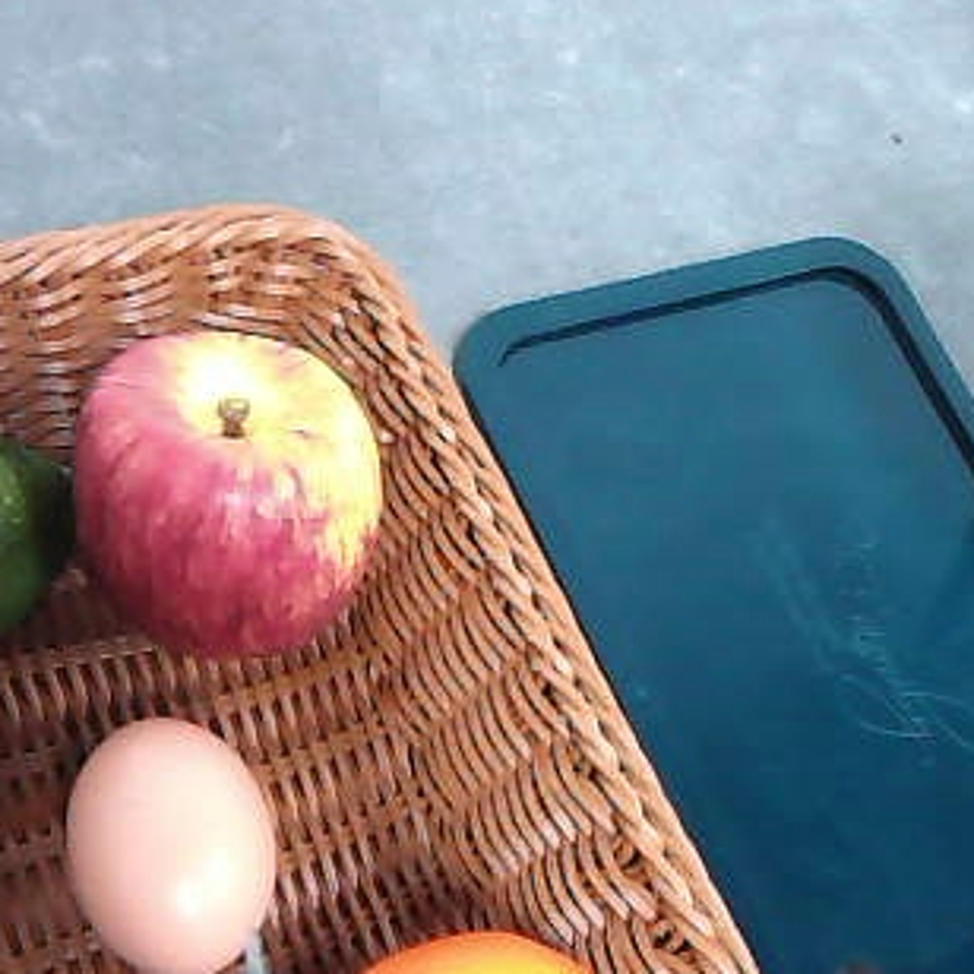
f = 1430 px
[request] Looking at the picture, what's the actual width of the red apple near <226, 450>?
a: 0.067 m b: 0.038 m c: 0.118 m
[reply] a
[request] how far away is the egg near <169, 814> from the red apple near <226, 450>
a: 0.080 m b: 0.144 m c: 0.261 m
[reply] a
